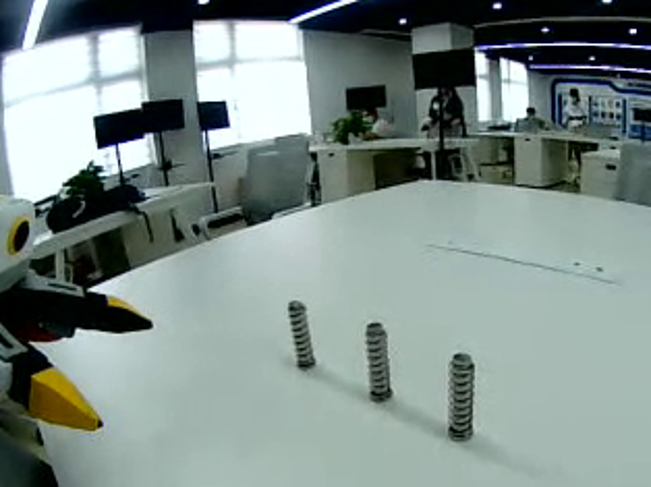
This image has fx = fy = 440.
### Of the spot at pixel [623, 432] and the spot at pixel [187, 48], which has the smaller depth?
The spot at pixel [623, 432]

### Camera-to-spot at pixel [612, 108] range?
About 5.94 m

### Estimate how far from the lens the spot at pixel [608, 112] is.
About 5.99 m

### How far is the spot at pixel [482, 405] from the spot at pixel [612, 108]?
About 7.69 m

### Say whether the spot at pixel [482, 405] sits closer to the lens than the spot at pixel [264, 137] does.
Yes

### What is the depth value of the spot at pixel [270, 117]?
About 5.55 m

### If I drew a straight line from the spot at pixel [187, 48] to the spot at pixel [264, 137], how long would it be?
About 1.57 m

